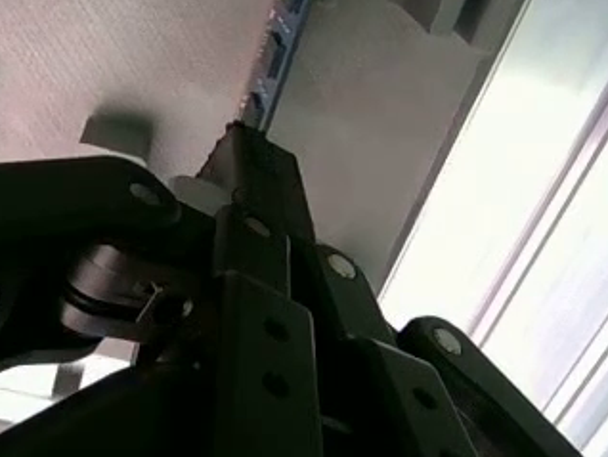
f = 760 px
which farther the spot at pixel <142, 220> or the spot at pixel <324, 238> = the spot at pixel <324, 238>
the spot at pixel <501, 205> distance from lens = 22.1cm
depth of the spot at pixel <586, 50> = 20.1cm
